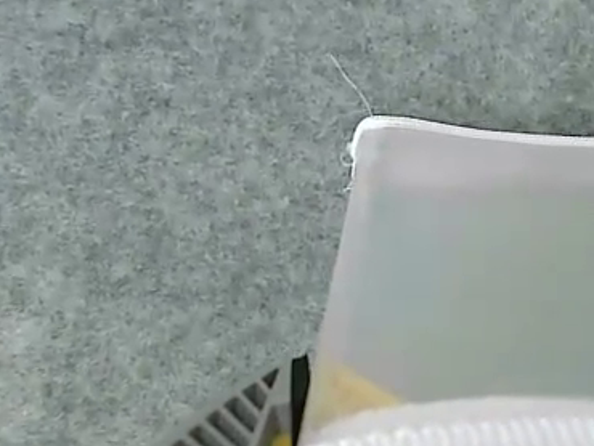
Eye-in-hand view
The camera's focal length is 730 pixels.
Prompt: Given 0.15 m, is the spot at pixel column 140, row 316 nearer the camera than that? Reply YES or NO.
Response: NO

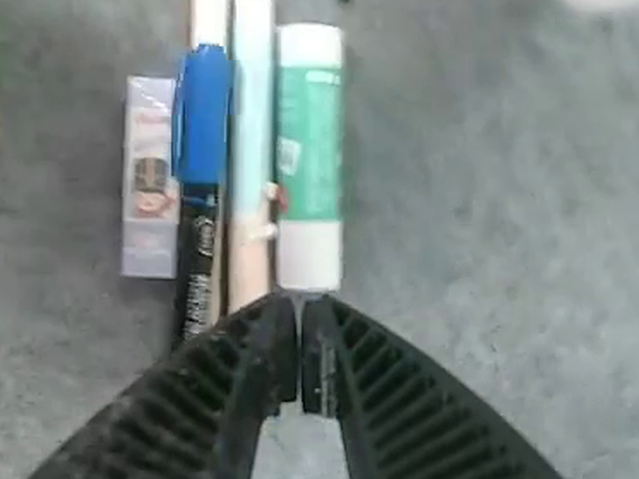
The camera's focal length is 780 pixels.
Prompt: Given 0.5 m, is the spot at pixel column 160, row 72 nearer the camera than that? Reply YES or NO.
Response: YES

